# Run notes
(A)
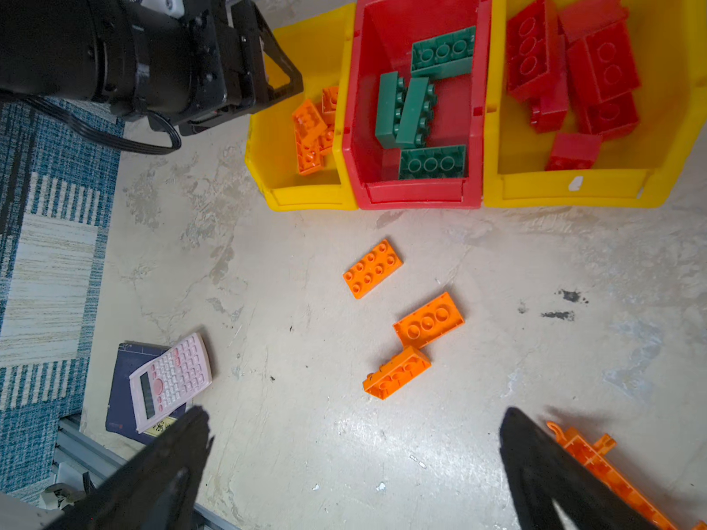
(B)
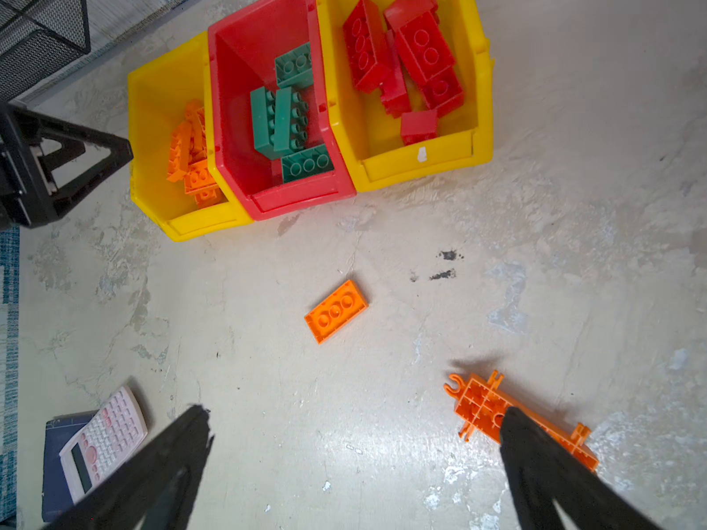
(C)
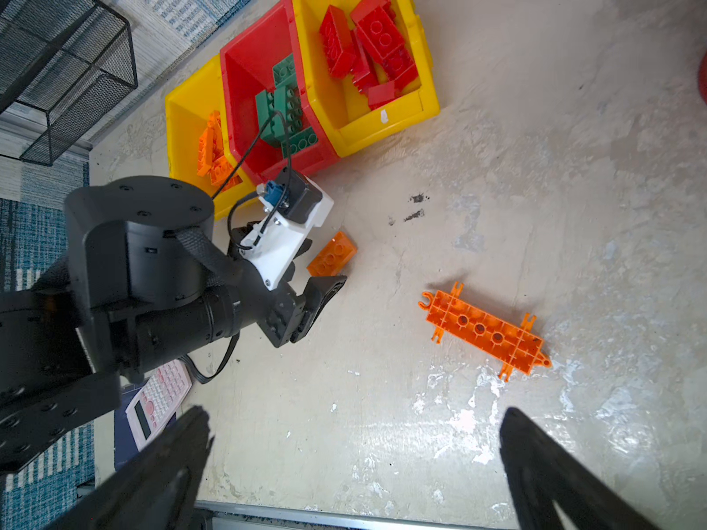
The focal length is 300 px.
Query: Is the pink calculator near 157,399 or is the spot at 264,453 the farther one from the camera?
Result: pink calculator near 157,399
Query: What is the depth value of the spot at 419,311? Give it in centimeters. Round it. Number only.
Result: 32
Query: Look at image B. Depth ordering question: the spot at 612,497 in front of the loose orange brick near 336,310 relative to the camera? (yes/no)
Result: Yes
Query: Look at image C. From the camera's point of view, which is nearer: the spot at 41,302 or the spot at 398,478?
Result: spot at 41,302
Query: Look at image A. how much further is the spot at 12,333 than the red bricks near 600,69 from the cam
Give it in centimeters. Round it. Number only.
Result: 30
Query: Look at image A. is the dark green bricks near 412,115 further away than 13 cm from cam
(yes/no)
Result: Yes
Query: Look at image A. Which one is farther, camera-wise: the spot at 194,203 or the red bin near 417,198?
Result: spot at 194,203
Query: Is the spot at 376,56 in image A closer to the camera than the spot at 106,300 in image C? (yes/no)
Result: No
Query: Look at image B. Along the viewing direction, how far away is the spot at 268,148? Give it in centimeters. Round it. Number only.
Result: 32
